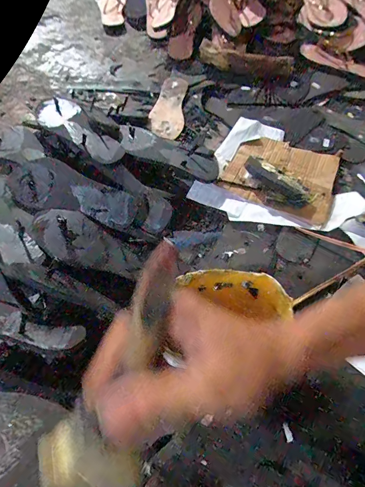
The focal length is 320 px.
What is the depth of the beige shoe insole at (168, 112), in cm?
81.9
